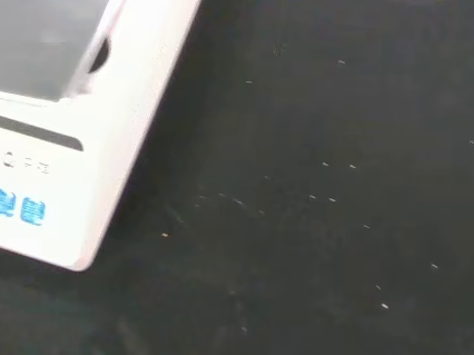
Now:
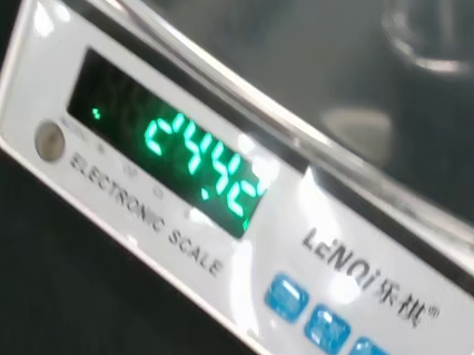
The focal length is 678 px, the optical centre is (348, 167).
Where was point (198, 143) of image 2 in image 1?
out of view
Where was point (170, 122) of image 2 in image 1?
out of view
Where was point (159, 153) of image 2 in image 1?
out of view
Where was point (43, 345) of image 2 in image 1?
out of view
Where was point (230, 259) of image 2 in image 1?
out of view
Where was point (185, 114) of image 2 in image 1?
out of view
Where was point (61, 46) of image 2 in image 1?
out of view
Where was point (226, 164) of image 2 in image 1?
out of view
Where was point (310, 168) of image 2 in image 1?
out of view
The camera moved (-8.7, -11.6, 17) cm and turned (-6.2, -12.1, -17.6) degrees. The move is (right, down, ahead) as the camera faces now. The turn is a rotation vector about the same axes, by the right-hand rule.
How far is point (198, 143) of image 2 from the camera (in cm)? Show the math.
In image 1: out of view, so can't triangulate
Depth by eye ≈ 21.8 cm
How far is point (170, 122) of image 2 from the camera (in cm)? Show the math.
In image 1: out of view, so can't triangulate
Depth by eye ≈ 22.1 cm
